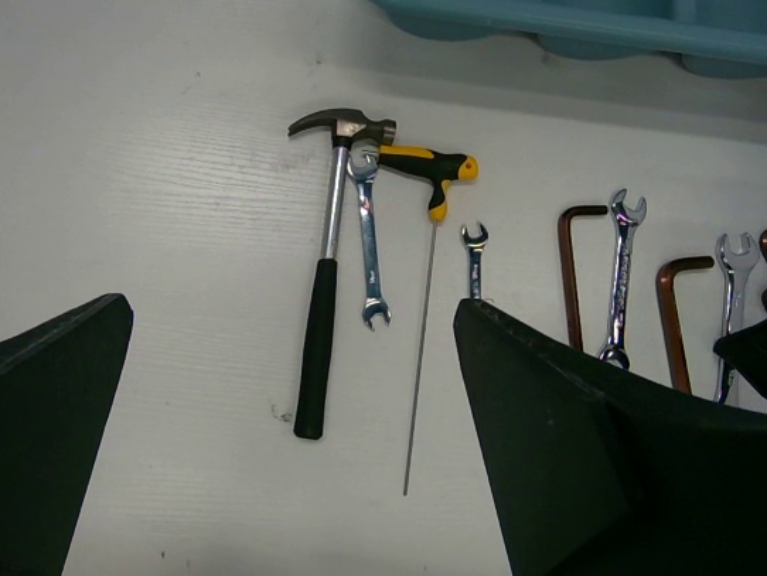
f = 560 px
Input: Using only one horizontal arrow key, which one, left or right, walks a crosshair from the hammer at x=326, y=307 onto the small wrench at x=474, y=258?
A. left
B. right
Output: B. right
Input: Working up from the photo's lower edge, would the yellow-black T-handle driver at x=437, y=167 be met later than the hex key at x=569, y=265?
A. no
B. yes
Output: B. yes
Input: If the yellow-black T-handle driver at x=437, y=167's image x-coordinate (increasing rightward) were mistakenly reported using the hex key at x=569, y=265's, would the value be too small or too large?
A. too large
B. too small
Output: A. too large
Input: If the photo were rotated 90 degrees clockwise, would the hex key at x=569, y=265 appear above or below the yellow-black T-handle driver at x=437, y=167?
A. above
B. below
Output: B. below
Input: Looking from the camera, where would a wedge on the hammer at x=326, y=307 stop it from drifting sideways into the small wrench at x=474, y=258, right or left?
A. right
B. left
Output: A. right
